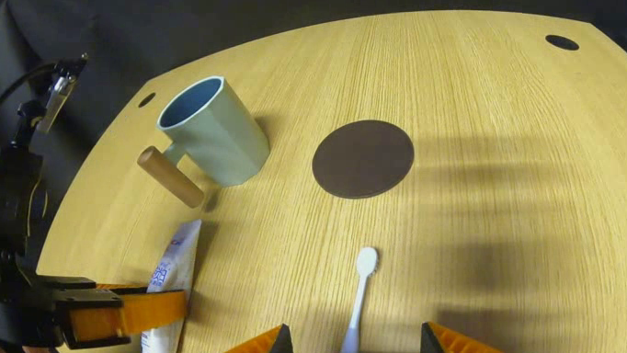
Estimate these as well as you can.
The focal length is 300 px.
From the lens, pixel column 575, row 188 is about 15.3 cm away.
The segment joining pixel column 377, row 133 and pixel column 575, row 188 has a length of 17.3 cm.
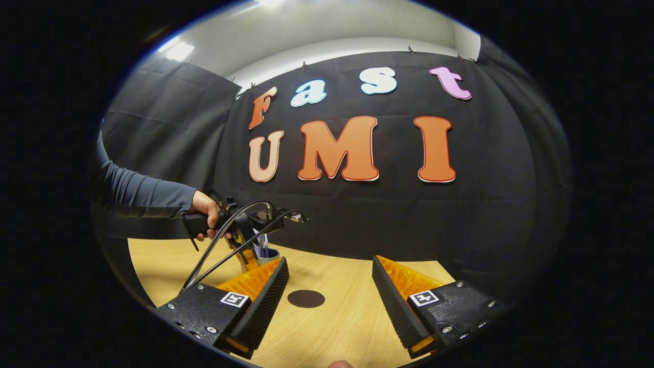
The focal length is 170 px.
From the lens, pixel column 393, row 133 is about 56.3 cm away.
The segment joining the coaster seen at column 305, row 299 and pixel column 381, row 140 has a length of 62.6 cm.
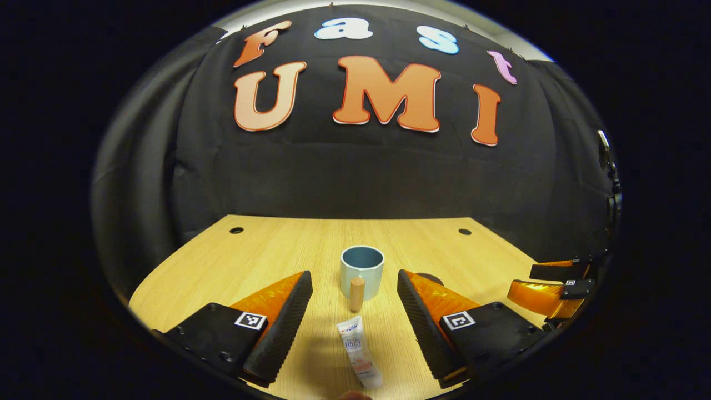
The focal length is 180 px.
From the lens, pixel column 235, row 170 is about 62.6 cm away.
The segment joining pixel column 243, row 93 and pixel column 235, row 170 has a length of 38.9 cm.
